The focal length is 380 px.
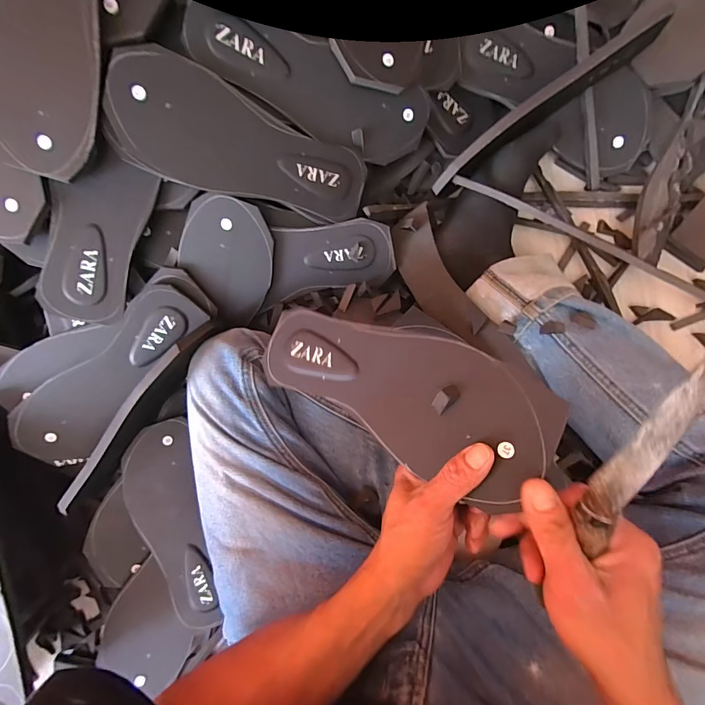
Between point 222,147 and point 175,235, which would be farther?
point 175,235

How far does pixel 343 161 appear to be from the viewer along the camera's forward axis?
407mm

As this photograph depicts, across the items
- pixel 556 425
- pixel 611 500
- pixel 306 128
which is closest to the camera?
pixel 611 500

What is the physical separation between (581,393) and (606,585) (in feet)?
0.675

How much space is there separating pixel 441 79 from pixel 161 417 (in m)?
0.496

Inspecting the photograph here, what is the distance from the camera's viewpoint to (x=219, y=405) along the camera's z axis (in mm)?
369

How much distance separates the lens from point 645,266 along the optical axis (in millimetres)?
423

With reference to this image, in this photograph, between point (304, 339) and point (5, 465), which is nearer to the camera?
point (304, 339)

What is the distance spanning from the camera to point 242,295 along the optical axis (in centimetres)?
43.8

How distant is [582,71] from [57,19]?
1.545 ft

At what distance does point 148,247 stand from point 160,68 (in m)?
0.173

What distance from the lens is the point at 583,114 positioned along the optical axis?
434 mm

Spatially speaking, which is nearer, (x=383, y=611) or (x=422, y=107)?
(x=383, y=611)

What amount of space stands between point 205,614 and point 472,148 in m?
0.609

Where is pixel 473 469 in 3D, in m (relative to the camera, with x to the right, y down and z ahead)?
(0.079, 0.077, 0.248)

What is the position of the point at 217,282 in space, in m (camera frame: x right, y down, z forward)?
(-0.154, -0.080, 0.432)

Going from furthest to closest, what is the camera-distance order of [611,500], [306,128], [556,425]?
1. [306,128]
2. [556,425]
3. [611,500]

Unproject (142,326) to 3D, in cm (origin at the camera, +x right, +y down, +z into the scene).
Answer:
(-22.8, -2.9, 41.3)

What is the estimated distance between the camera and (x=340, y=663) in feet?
0.853

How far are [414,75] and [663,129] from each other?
302 millimetres

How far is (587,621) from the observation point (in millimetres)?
206

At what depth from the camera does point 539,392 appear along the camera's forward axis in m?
0.255

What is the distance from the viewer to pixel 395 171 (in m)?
0.456
